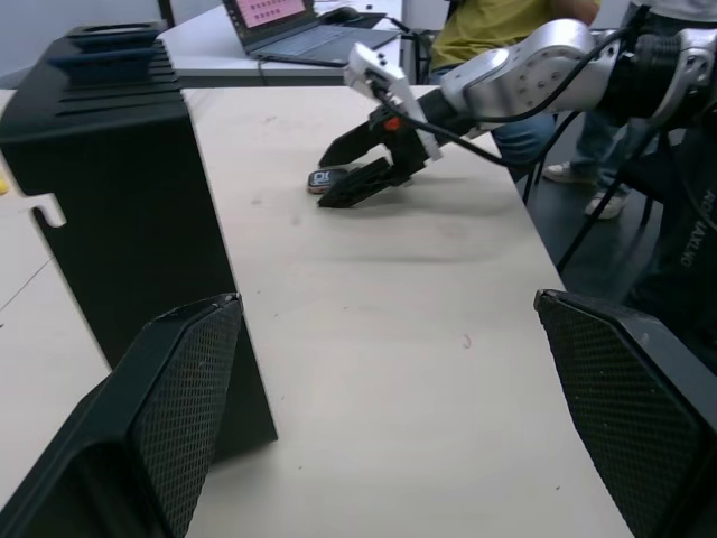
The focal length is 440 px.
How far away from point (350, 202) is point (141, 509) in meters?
0.363

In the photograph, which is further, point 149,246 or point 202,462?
point 149,246

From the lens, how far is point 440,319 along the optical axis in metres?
0.293

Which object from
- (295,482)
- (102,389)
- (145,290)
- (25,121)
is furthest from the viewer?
(295,482)

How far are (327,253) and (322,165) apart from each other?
142 millimetres

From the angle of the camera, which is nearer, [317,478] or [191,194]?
[191,194]

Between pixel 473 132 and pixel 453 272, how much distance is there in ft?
0.468

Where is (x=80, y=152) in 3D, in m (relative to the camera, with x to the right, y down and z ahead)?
(-0.070, -0.030, 0.112)

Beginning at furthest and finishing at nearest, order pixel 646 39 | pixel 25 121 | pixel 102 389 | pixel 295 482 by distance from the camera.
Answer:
1. pixel 646 39
2. pixel 295 482
3. pixel 25 121
4. pixel 102 389

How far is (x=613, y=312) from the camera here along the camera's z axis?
7.8 cm

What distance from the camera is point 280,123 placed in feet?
1.978

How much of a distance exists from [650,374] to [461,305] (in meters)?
0.242

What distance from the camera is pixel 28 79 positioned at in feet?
0.451

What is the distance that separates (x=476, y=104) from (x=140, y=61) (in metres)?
0.293

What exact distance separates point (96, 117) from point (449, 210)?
1.092 ft

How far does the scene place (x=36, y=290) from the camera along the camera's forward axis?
12.98 inches

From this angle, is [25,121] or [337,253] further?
[337,253]

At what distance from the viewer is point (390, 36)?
0.989 meters

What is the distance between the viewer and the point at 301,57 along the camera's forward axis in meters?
0.873

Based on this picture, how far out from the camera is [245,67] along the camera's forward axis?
0.873 m

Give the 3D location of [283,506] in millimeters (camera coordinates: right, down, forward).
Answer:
(-31, 108, 199)

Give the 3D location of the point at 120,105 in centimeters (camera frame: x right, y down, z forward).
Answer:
(-6.4, -4.6, 12.1)

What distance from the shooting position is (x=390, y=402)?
24.2 cm
